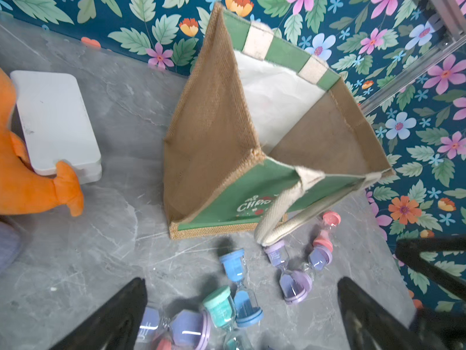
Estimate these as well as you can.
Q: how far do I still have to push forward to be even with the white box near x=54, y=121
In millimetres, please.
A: 186 mm
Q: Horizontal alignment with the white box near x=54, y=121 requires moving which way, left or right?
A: left
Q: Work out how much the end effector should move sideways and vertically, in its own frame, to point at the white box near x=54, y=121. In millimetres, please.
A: left: 240 mm, then up: 35 mm
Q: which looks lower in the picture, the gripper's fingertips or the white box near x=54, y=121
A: the gripper's fingertips
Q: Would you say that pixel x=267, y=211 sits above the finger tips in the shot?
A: yes
